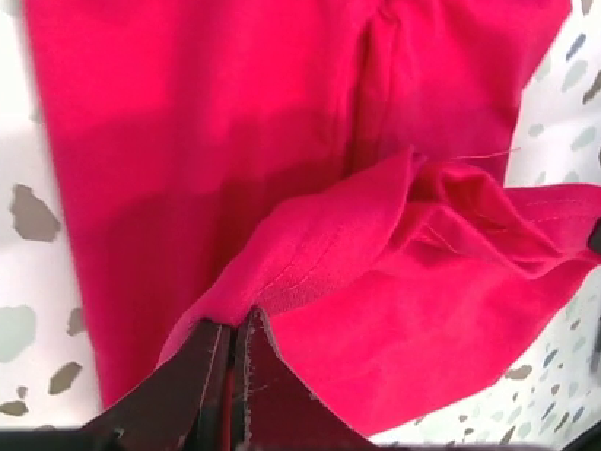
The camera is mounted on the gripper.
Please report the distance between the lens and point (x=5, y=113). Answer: Roughly 6.1 inches.
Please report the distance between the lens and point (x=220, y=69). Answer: Roughly 6.8 inches.
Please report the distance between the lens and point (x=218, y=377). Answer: Roughly 3.8 inches.
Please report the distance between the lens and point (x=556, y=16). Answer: Roughly 9.3 inches.
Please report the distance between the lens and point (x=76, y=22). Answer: Roughly 5.9 inches.
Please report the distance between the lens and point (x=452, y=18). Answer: Roughly 8.6 inches.
